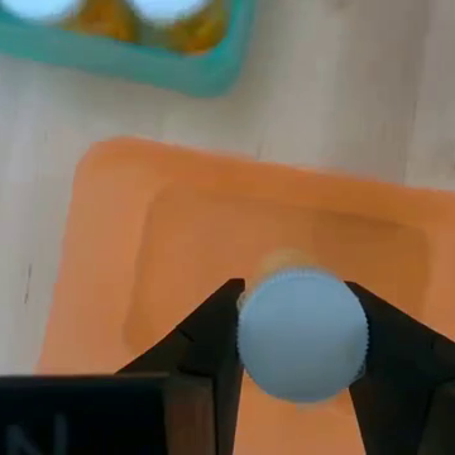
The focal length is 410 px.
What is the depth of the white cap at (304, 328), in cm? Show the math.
Real span ≈ 2.5 cm
Edges: (260, 389), (340, 281)
Span in pixels = √((340 − 260)² + (389 − 281)²) = 134 px
Distance = focal length × real span / span in pixels = 410 × 2.5 / 134 = 7.6 cm
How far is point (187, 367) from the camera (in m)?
0.063
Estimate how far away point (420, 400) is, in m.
0.060
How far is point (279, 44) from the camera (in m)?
0.238
